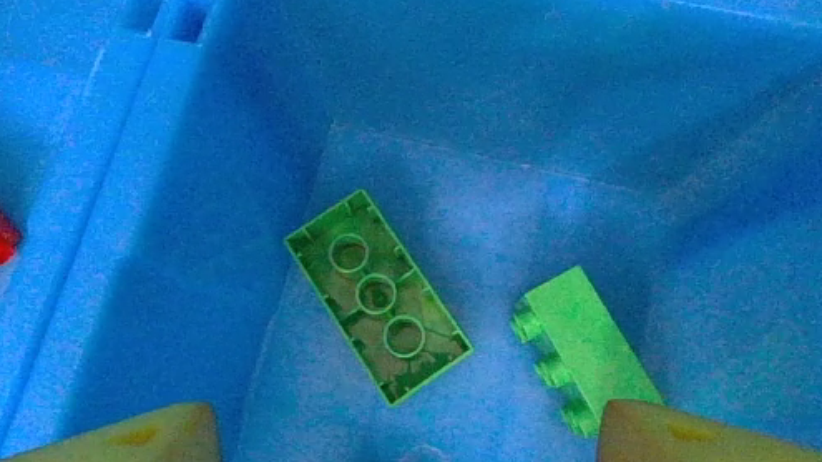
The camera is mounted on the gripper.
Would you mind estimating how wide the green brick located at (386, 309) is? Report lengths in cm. 3.1 cm
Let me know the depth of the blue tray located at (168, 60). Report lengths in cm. 13.5 cm
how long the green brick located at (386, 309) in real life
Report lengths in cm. 6.2 cm
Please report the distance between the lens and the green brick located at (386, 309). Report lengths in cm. 20.5 cm
